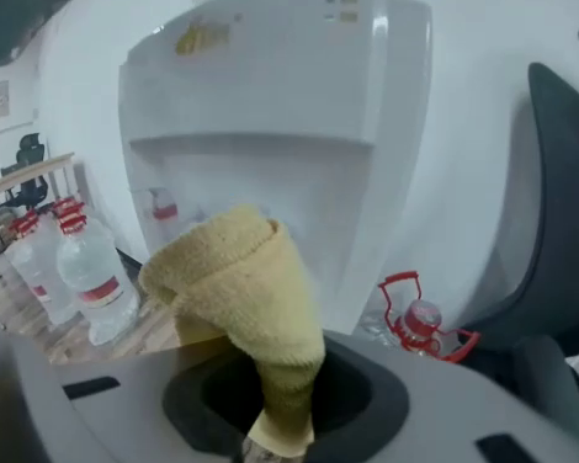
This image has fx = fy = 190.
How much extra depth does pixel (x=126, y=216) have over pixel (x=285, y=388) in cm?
About 69.2 centimeters.
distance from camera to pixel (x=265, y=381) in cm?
About 7.3 centimeters.
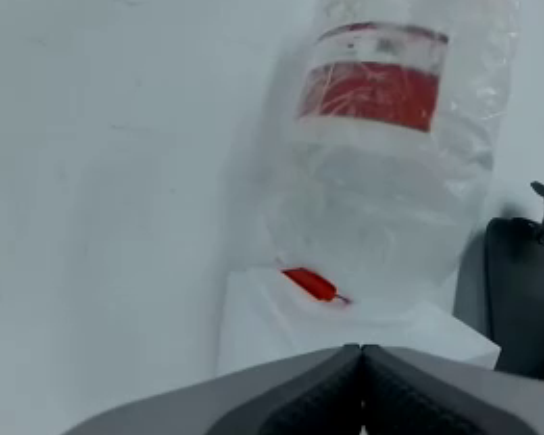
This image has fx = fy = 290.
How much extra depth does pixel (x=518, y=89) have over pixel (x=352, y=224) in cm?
About 31.0 centimeters.
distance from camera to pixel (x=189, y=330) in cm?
About 42.7 centimeters.
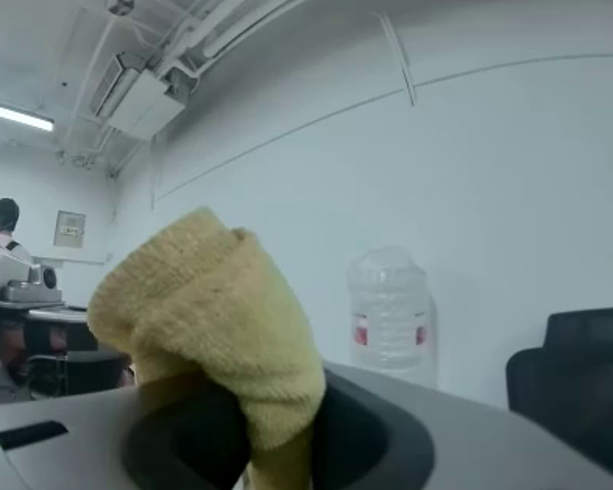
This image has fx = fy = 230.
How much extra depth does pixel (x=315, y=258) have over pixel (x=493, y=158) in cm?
About 36.1 centimeters.
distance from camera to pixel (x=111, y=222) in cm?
About 327.1 centimeters.
